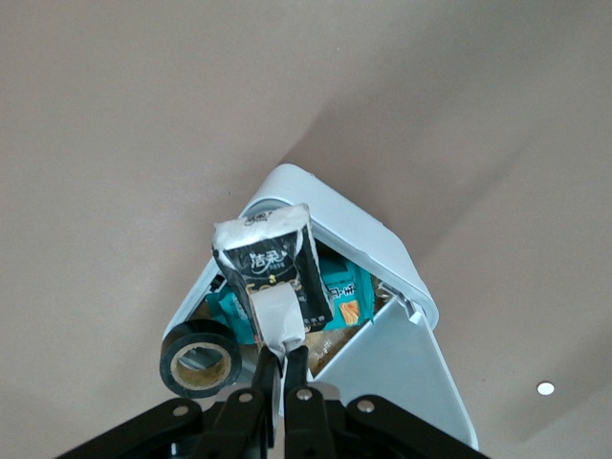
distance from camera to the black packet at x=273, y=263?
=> 19.1 cm
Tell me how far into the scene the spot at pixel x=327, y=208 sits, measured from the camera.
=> 25.4 cm
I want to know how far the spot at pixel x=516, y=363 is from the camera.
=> 40.4 cm
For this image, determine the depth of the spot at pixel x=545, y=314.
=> 37.7 cm
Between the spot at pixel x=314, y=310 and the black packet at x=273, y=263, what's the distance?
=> 4.4 cm
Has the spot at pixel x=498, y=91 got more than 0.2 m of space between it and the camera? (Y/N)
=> Y
